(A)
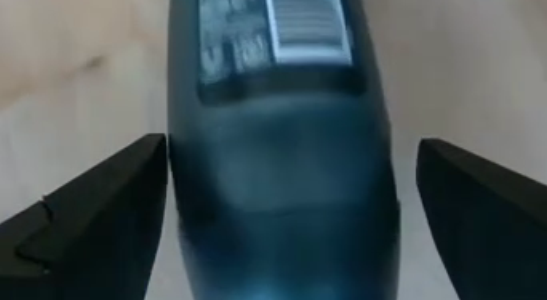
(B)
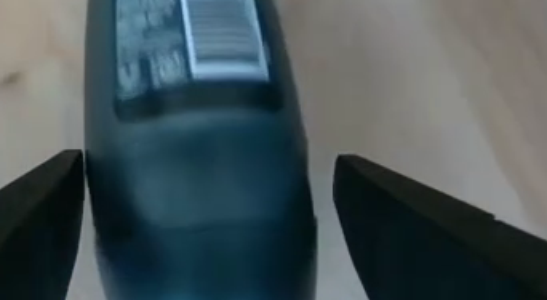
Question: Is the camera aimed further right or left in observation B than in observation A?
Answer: right

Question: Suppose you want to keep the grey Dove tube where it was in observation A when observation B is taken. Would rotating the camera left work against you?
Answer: no

